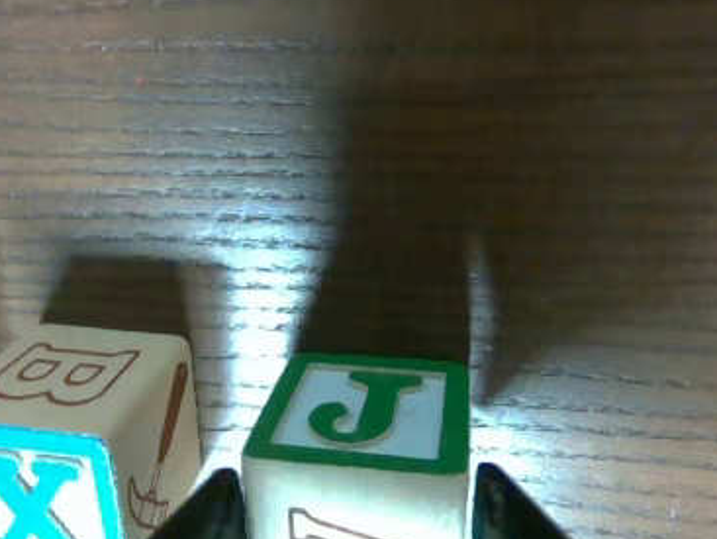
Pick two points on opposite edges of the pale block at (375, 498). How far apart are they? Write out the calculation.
Physical size ≈ 2.9 cm
Opposite edges: (248, 494), (465, 502)
Size in the image = √((465 − 248)² + (502 − 494)²) = 217 px
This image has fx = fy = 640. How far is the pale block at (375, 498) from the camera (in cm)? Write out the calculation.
Depth = focal length × physical size / size in the image = 640 × 2.9 / 217 = 8.6 cm
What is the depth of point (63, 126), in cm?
10.0
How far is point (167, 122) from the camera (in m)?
0.097
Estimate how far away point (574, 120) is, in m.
0.088
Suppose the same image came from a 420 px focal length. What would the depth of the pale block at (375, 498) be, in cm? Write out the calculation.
Depth = focal length × physical size / size in the image = 420 × 2.9 / 217 = 5.6 cm
